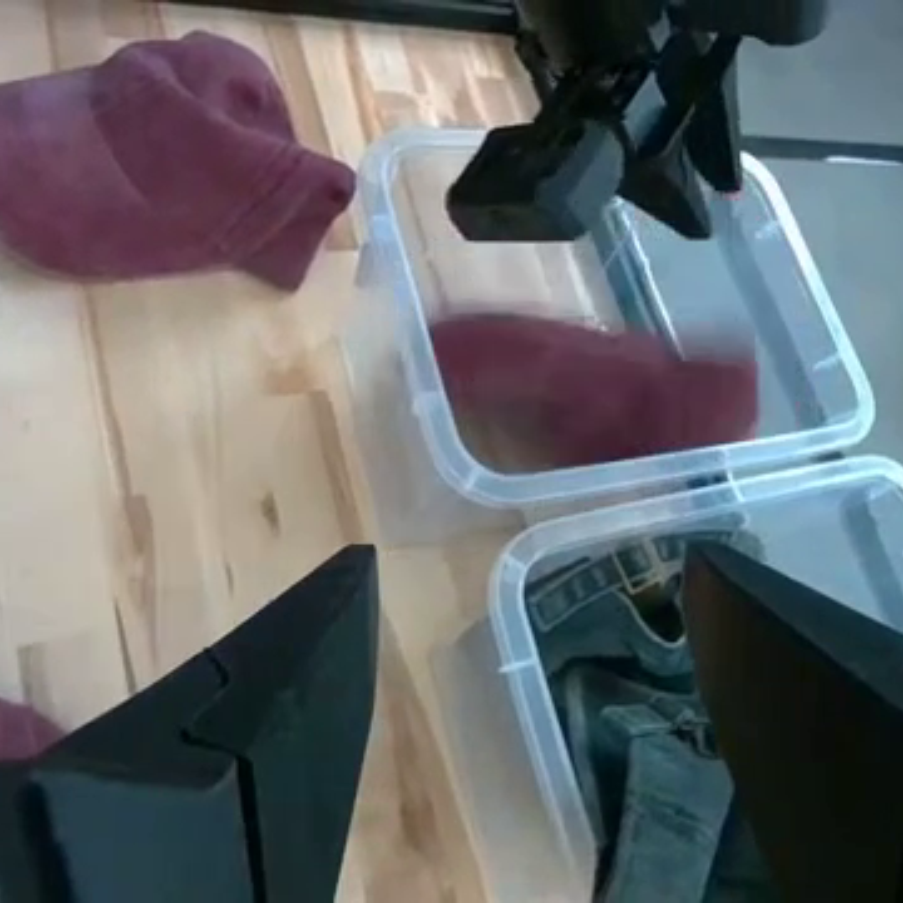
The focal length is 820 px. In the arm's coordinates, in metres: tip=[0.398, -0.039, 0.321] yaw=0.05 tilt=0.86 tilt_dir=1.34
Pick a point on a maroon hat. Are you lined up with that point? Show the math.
Maroon hat: pixel (136, 171)
Where the gripper would land if it went straight down: (277, 770)
Offset right in the image ≈ -0.114 m
Offset up in the image ≈ 0.295 m
Image right, in the arm's axes = (cos(yaw), sin(yaw)) = (cos(0.05), sin(0.05)) = (0.999, 0.050)
Image up, in the arm's axes = (-sin(yaw), cos(yaw)) = (-0.050, 0.999)
Move = offset right × image right + offset up × image up = -0.114 × (0.999, 0.050) + 0.295 × (-0.050, 0.999) = (-0.129, 0.289) m
Target = tip + move = (0.398, -0.039) + (-0.129, 0.289) = (0.269, 0.250) m
Distance to move = √((-0.129)² + 0.289²) = 0.316 m
Lined up (within 0.02 m)? 0.316 ≥ 0.02, so no
